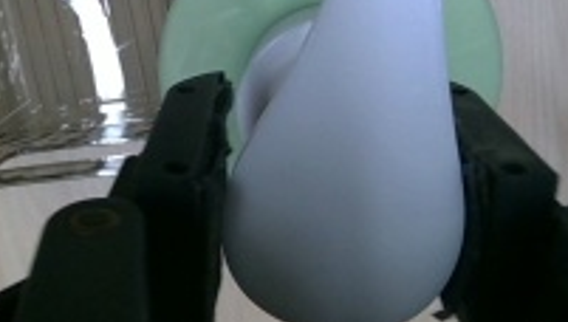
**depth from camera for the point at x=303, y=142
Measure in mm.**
Looks like 86 millimetres.

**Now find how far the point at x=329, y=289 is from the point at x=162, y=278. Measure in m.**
Best guess: 0.023 metres.

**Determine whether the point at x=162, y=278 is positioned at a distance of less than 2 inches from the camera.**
no

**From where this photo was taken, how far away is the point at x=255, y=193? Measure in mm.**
Roughly 89 millimetres.

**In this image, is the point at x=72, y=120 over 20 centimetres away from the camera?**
yes

